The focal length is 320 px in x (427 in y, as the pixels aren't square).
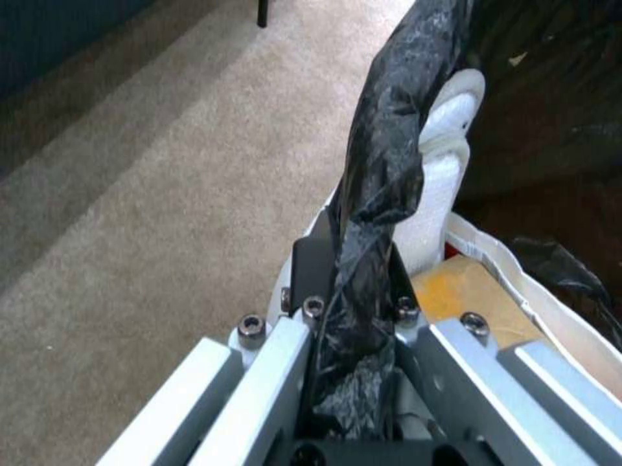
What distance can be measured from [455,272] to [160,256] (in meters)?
0.42

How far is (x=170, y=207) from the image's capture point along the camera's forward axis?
50.9 centimetres

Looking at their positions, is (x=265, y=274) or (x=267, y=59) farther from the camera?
(x=267, y=59)

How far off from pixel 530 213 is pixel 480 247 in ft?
0.16

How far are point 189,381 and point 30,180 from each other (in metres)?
0.57

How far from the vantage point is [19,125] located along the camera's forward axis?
0.52 metres

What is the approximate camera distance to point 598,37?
0.15 meters

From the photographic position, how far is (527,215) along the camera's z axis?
0.21 metres

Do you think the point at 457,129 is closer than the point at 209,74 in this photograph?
Yes

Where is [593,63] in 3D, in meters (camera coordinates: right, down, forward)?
(0.139, -0.061, 0.153)

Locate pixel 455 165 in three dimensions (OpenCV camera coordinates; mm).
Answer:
(73, -24, 158)

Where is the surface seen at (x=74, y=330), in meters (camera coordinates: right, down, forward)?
(-0.297, 0.095, 0.401)

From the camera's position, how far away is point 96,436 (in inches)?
14.08

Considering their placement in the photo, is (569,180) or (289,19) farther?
(289,19)

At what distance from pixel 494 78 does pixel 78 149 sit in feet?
1.96

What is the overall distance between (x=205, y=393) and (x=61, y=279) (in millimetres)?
468

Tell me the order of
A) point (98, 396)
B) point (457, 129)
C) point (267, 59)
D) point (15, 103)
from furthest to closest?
point (267, 59), point (15, 103), point (98, 396), point (457, 129)

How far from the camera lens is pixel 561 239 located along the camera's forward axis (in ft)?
0.69

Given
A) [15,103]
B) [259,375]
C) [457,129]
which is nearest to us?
[259,375]

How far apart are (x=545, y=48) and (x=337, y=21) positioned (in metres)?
0.81

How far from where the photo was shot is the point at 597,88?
16.0 centimetres

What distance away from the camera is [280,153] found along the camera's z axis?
613 millimetres

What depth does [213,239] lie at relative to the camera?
50.0cm
